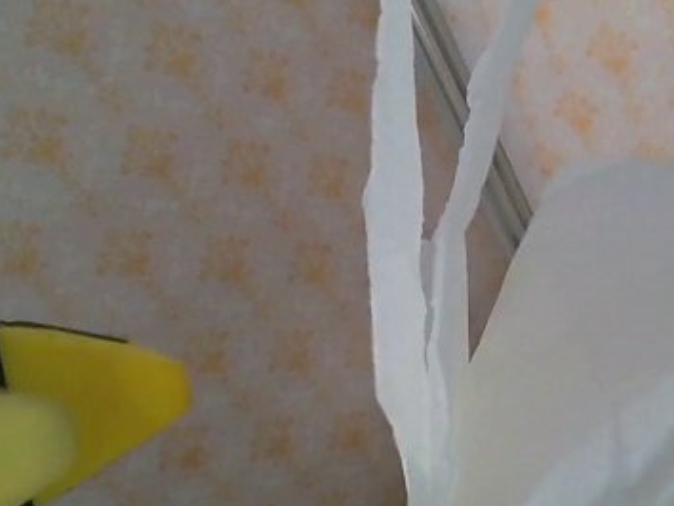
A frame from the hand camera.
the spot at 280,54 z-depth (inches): 30
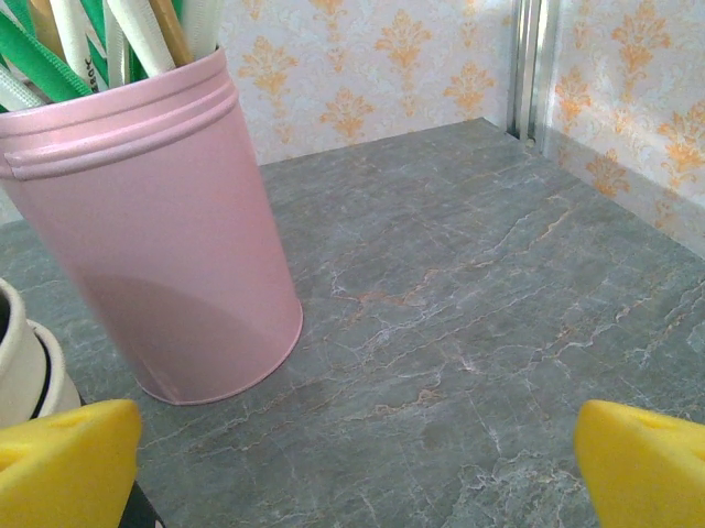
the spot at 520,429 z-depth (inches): 8
